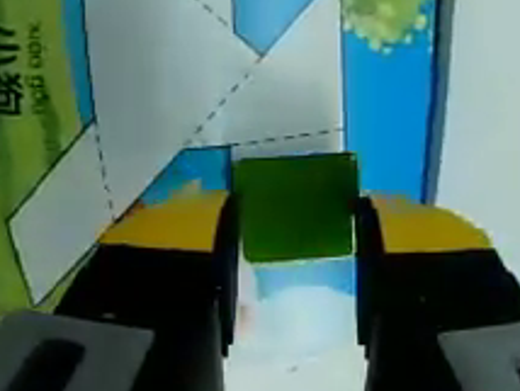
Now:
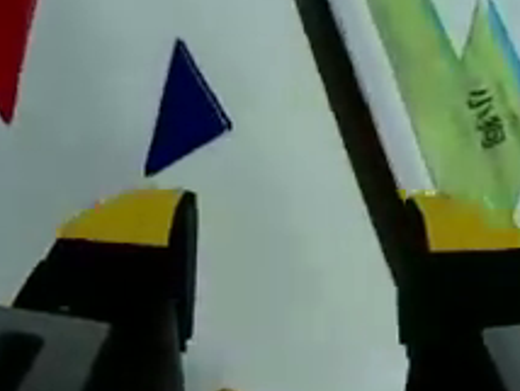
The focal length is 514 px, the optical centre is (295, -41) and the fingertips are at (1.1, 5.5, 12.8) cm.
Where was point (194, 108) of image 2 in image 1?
out of view
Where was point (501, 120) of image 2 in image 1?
[22, 86]
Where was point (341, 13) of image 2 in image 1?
out of view
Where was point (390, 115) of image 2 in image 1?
out of view
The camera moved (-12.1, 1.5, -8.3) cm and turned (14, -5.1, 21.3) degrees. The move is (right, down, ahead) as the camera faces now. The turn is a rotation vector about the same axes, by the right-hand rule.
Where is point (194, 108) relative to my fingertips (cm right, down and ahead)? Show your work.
Same point in image 1: out of view, so can't triangulate
Depth by eye ≈ 19.9 cm
Right of the camera ≈ -4.1 cm
Down from the camera ≈ 6.0 cm
From the fingertips = (right, down, depth) - fingertips = (-4.1, 6.0, 19.9) - (1.1, 5.5, 12.8) = (-5.2, 0.5, 7.1) cm
Between the fingers? no
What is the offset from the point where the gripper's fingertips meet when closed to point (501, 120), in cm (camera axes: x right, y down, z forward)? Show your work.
Same point in image 1: (22, 86)
Lens distortion: too large to triangulate
Depth by eye ≈ 18.9 cm
Right of the camera ≈ 8.3 cm
Down from the camera ≈ 6.5 cm
From the fingertips = (right, down, depth) - fingertips = (8.3, 6.5, 18.9) - (1.1, 5.5, 12.8) = (7.2, 1.0, 6.1) cm
Between the fingers? no
